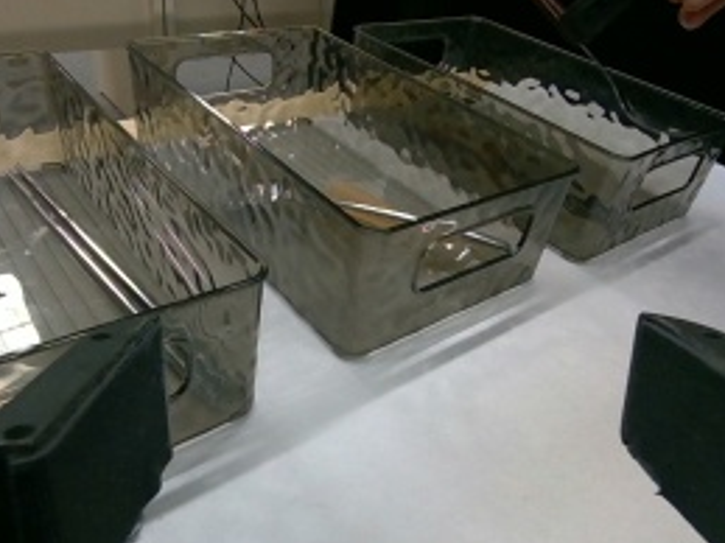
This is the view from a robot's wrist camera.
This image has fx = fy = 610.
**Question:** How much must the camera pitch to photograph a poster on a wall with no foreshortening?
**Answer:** around 35°

